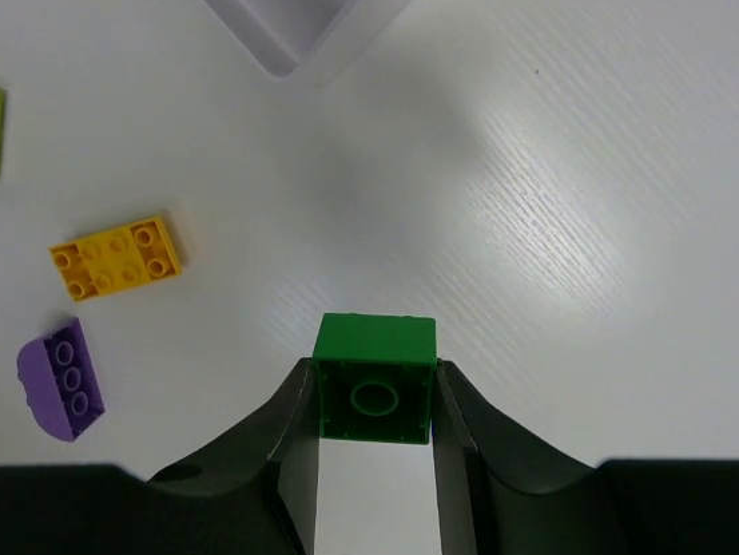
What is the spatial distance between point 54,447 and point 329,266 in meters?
0.222

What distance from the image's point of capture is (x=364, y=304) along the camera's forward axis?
285 mm

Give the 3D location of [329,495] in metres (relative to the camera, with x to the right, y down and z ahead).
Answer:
(-0.005, 0.027, 0.065)

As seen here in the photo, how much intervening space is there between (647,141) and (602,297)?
0.080 metres

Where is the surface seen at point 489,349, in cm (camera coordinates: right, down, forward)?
(6.6, 4.0, 28.5)

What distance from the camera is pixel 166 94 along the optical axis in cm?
26.3

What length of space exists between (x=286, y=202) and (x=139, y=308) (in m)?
0.108

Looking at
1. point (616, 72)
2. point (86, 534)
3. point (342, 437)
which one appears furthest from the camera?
point (616, 72)

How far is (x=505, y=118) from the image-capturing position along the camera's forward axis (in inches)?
9.79

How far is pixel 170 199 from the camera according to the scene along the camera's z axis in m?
0.279

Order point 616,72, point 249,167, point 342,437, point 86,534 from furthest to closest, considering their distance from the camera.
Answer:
point 249,167
point 616,72
point 342,437
point 86,534

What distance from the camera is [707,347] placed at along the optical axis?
0.271 metres

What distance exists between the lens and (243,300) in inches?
11.49

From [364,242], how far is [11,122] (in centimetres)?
19.1

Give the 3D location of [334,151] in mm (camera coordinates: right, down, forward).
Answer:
(-17, -62, 262)

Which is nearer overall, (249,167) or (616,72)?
(616,72)

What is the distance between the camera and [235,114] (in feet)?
0.860

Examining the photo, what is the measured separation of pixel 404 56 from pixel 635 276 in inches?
6.24

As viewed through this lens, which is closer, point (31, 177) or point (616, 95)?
point (616, 95)

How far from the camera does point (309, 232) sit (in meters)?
0.276

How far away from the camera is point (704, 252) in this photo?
0.257 meters

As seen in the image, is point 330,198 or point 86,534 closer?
point 86,534

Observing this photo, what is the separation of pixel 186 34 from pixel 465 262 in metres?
0.175
